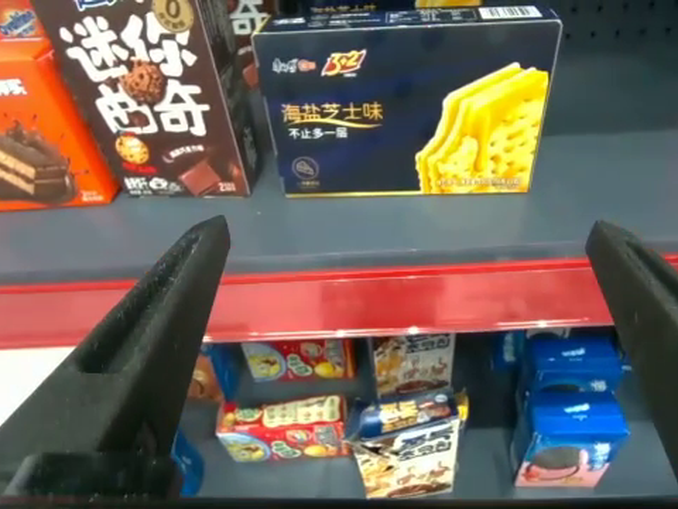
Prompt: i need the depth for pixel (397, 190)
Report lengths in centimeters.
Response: I'd estimate 29.5 centimeters.

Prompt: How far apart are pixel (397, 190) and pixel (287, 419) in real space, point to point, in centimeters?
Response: Roughly 34.9 centimeters in a straight line.

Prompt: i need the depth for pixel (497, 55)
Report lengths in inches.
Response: I'd say 9.3 inches.

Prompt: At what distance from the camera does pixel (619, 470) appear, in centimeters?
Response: 53.0 centimeters.

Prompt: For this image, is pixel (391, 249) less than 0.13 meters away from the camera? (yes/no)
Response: no

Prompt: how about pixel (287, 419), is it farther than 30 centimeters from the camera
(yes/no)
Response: yes

